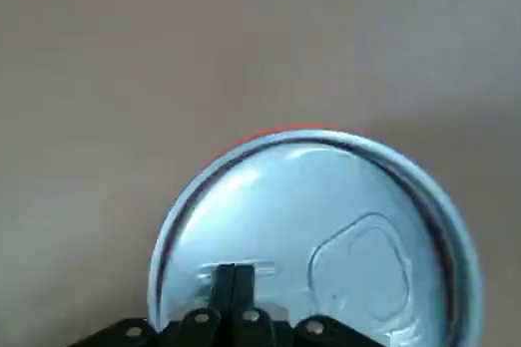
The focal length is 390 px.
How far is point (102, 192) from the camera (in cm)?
41.1
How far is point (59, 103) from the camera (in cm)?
42.0
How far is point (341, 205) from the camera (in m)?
0.184
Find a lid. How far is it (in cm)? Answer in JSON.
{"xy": [332, 233], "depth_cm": 18.1}
